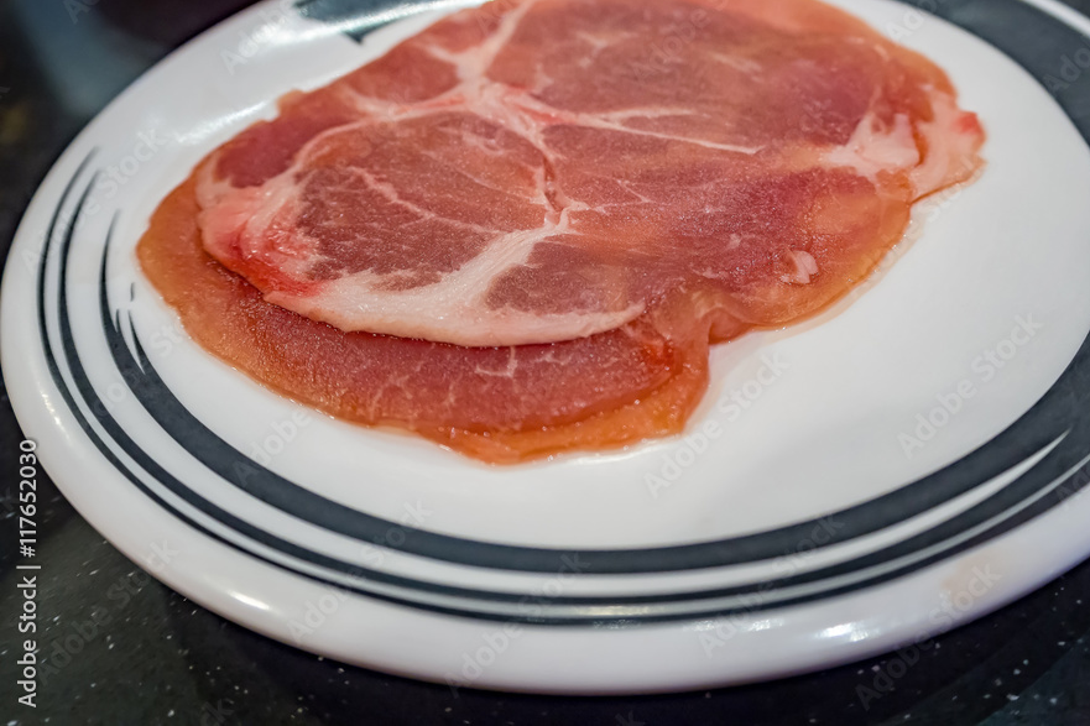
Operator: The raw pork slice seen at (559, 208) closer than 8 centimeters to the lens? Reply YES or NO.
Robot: NO.
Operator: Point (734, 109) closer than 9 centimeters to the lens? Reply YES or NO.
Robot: NO.
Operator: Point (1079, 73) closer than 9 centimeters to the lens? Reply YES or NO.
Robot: NO.
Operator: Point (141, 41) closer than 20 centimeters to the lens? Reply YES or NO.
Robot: NO.
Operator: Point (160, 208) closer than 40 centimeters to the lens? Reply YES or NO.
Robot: YES.
